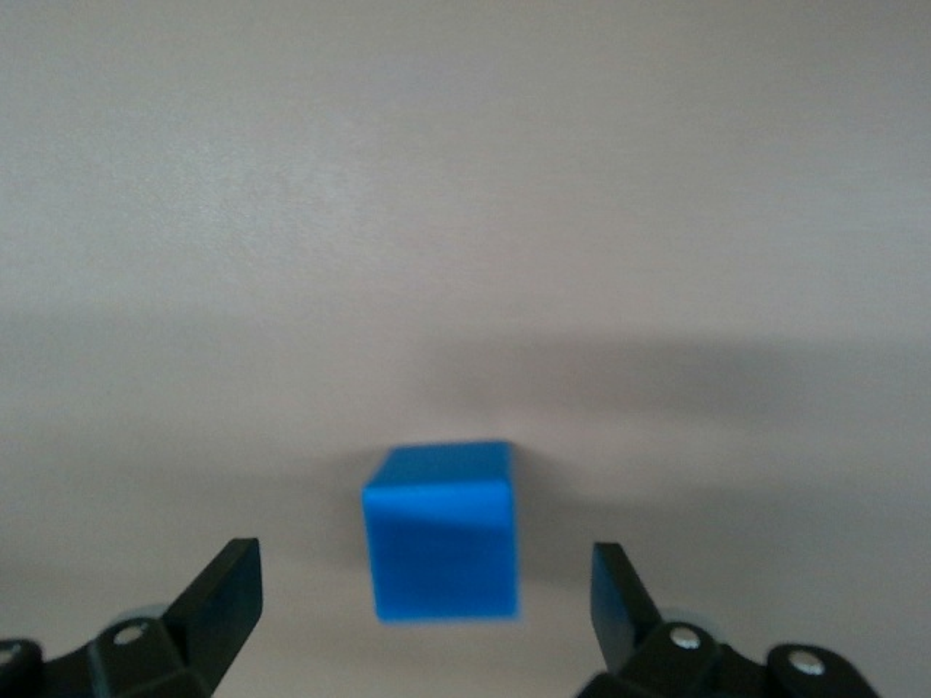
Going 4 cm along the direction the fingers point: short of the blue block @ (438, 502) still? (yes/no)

no

